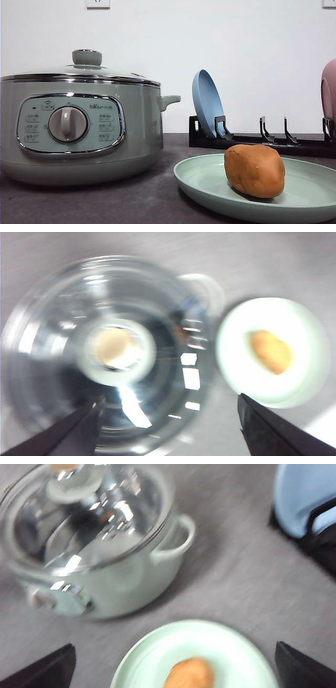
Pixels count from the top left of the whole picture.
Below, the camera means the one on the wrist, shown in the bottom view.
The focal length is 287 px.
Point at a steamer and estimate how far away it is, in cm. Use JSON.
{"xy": [94, 526], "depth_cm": 50.8}
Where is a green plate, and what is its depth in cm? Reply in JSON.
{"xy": [247, 687], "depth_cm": 36.1}
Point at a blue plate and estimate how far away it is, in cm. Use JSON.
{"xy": [323, 482], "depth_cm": 45.1}
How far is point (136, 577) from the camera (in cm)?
36.4
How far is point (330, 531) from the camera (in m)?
0.467
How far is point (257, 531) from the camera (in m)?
0.509
